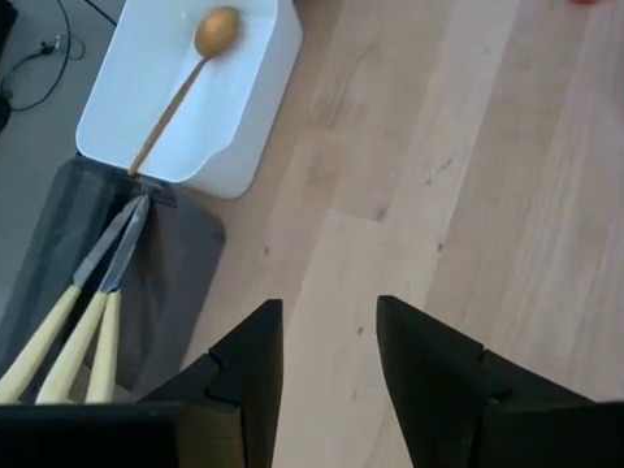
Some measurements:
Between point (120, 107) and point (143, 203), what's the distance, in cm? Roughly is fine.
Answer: 9
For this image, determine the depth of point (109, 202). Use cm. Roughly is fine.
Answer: 39
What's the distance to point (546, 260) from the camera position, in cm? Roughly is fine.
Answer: 29
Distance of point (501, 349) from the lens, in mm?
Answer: 285
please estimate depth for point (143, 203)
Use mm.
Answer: 387
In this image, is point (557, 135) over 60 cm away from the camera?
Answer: No.
